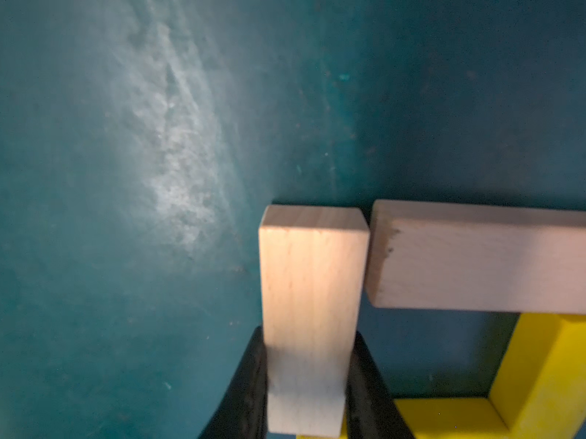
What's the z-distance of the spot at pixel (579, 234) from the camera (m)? about 0.069 meters
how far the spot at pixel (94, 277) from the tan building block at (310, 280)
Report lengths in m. about 0.081 meters
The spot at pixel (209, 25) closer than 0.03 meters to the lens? no
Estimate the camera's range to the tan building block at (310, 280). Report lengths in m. about 0.067 meters
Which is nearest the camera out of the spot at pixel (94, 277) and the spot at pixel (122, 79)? the spot at pixel (122, 79)
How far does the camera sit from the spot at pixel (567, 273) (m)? about 0.073 meters
